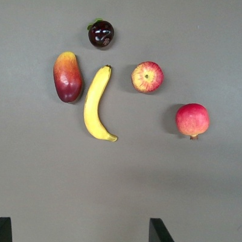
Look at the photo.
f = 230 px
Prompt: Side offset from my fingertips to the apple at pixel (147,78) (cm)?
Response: right by 12.9 cm

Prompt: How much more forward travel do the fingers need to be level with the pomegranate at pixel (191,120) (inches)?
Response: 14.8 in

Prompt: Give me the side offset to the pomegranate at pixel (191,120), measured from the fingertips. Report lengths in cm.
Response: right by 23.2 cm

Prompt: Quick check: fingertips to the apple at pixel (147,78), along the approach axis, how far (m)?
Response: 0.383 m

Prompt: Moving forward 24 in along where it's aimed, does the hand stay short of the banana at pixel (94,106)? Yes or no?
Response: no

